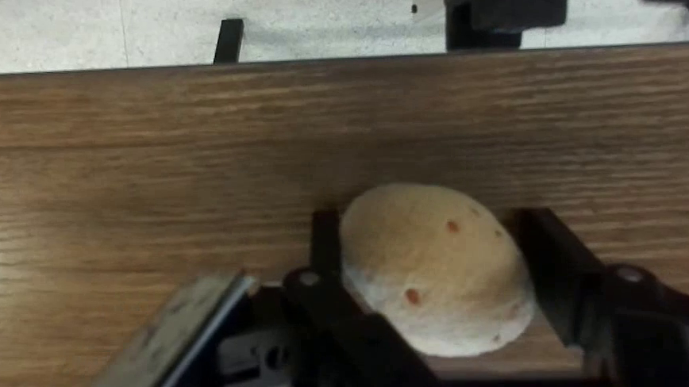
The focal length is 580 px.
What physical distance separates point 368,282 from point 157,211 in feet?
0.204

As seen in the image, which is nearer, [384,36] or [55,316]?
[55,316]

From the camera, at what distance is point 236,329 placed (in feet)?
0.367

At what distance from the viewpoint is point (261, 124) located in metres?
0.153

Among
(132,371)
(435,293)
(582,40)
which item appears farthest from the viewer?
(582,40)

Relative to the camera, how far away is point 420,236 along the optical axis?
0.140 meters

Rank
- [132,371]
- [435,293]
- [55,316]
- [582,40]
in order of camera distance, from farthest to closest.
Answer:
[582,40] → [55,316] → [435,293] → [132,371]

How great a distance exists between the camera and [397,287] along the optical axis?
0.450 feet

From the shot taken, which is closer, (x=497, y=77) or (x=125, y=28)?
(x=497, y=77)

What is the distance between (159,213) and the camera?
0.159 meters

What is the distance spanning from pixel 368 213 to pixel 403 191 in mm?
11

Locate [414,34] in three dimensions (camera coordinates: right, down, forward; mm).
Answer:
(97, -222, 806)

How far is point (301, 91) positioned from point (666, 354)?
10.0cm

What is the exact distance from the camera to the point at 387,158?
15.4 centimetres

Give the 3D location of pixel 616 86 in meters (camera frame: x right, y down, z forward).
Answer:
(0.069, -0.027, 0.149)

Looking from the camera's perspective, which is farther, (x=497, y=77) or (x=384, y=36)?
(x=384, y=36)

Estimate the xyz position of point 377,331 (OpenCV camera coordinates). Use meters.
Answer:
(0.005, 0.023, 0.096)

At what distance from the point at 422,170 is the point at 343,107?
0.027 metres

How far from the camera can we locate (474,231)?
142 mm

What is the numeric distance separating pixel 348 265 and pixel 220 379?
1.81 inches

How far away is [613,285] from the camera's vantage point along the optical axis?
116 millimetres

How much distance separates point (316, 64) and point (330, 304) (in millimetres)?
66

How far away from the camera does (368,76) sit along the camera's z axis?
149 mm
